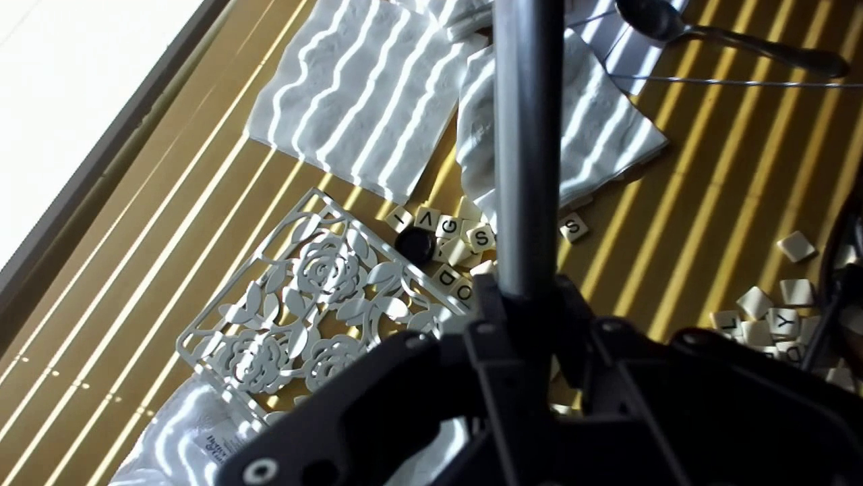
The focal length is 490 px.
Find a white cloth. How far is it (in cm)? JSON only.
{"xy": [358, 98], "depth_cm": 44.0}
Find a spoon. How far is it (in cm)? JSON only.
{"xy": [825, 61], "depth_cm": 41.1}
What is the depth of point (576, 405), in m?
0.348
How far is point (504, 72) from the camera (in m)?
0.126
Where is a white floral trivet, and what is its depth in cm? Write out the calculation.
Location: (325, 282)
Edges: (241, 414), (391, 247)
Span in pixels = √((391 − 241)² + (414 − 247)²) = 224 px
Real span ≈ 15.9 cm
Depth = focal length × real span / span in pixels = 490 × 15.9 / 224 = 34.8 cm
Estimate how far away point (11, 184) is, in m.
0.448
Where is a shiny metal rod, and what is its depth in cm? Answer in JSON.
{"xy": [528, 19], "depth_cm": 11.7}
